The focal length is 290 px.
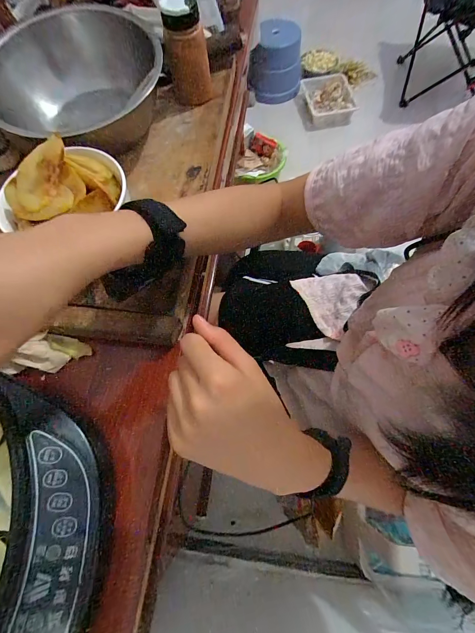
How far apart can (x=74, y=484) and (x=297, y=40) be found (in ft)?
6.630

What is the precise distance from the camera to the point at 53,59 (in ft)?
1.252

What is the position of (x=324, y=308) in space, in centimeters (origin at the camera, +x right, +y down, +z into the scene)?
(15.8, -1.4, 51.8)

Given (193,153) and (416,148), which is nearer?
(416,148)

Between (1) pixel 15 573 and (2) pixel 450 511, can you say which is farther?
(1) pixel 15 573

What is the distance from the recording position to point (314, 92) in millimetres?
1493

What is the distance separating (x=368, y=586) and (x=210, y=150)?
3.308 feet

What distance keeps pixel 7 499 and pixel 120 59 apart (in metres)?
0.523

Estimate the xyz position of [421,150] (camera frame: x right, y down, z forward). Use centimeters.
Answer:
(14.1, -12.7, 22.0)

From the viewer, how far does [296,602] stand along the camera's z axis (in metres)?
0.659

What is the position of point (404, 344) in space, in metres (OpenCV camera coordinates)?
(0.134, 0.022, 0.231)

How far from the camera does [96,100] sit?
0.423 m

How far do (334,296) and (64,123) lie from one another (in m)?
0.502

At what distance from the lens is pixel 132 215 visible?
0.220m

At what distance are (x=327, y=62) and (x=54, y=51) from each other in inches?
66.61

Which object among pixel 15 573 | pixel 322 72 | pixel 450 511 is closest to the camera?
pixel 450 511

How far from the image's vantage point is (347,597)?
0.675 meters

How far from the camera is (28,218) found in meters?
0.260

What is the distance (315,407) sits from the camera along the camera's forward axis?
440mm

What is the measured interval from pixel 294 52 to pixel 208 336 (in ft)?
6.169

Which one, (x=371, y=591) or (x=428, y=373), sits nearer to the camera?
(x=428, y=373)

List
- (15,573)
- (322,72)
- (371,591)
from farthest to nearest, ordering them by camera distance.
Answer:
1. (322,72)
2. (371,591)
3. (15,573)

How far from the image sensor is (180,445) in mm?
192
